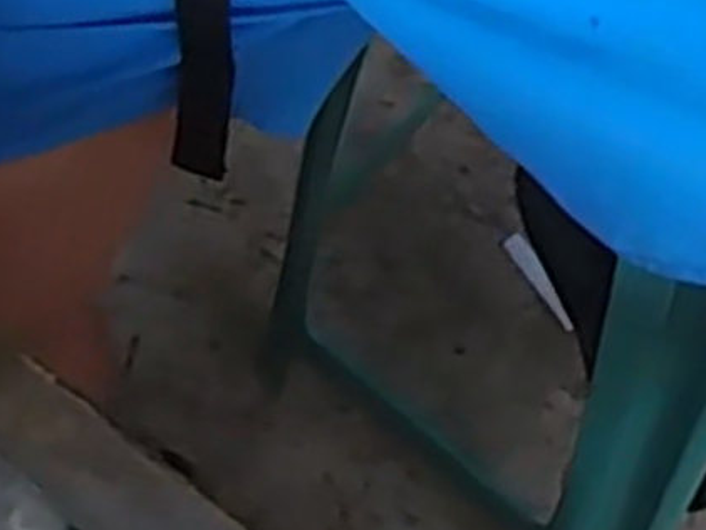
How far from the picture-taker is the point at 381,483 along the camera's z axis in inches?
45.17

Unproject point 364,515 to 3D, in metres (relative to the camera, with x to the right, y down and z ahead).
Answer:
(0.008, 0.209, 1.141)

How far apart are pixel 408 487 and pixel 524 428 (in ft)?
0.37

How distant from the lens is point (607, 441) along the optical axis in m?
0.79

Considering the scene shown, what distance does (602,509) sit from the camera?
877 millimetres

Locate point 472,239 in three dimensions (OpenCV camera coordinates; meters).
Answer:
(0.109, -0.026, 1.233)

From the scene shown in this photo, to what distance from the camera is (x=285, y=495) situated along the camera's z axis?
1.15 metres

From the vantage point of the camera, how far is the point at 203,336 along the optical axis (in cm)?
119.4

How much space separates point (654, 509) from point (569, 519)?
0.06 meters

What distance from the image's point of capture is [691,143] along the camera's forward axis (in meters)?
0.44

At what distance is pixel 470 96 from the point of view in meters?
0.47

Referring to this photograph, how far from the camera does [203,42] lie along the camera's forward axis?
1.651 feet

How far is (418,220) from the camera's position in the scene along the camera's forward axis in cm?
123.8

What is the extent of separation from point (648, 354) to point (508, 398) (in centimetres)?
48.8

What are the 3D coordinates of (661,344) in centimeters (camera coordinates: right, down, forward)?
(15.4, 3.9, 67.9)

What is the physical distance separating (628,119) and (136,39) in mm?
189
